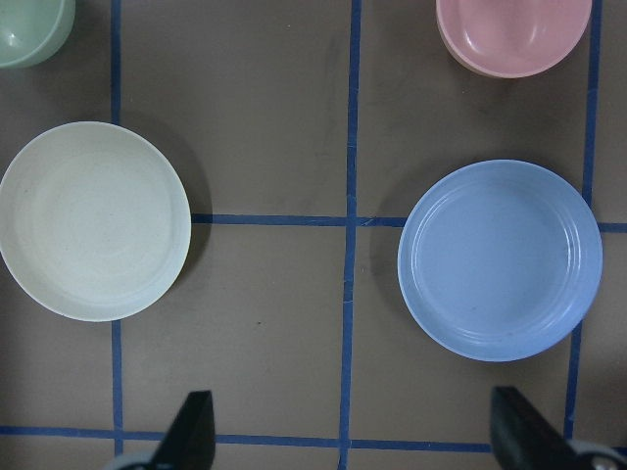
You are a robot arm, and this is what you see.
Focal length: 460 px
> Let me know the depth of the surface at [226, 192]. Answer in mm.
The camera is 474 mm from the surface at [226, 192].
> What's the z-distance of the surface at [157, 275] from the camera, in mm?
The depth is 471 mm.
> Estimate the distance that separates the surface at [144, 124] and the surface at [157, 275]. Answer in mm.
Somewhere around 157 mm.
